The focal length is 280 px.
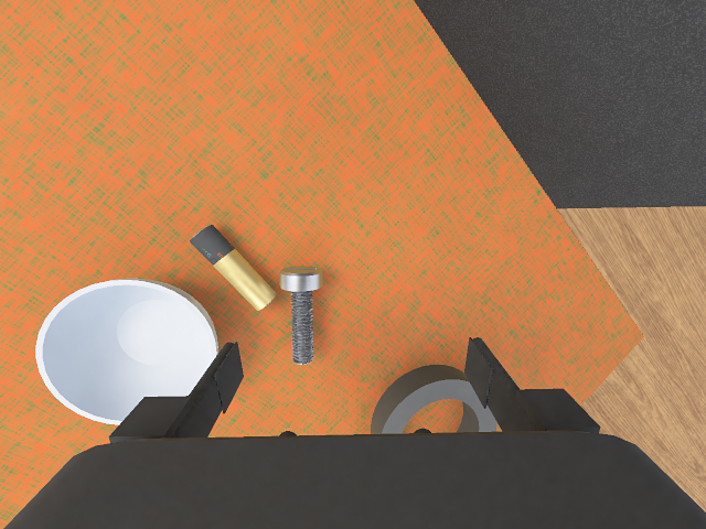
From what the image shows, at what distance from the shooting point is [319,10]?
18.6 cm

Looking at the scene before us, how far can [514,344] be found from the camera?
0.892ft

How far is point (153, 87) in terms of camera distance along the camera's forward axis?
17.5 cm

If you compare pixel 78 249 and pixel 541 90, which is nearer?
pixel 78 249

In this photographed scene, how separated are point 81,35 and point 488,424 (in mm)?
405

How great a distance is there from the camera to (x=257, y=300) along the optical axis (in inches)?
7.63

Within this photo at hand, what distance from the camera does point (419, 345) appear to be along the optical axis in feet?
0.818

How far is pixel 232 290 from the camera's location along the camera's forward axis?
0.678 feet

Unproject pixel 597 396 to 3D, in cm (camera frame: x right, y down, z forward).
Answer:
(121.7, 65.7, 138.8)

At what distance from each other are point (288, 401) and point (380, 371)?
0.266 ft

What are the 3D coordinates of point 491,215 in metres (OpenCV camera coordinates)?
(0.120, -0.043, 0.241)

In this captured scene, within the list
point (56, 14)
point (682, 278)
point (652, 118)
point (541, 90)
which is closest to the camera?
point (56, 14)

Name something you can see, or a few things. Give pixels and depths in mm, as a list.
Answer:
- battery [233, 267]: 187 mm
- bowl [124, 346]: 194 mm
- bolt [301, 308]: 197 mm

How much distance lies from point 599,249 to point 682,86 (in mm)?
1191

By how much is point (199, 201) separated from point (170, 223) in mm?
24

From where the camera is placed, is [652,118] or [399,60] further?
[652,118]

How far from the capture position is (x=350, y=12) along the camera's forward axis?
0.625 feet

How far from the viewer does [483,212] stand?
0.785 feet
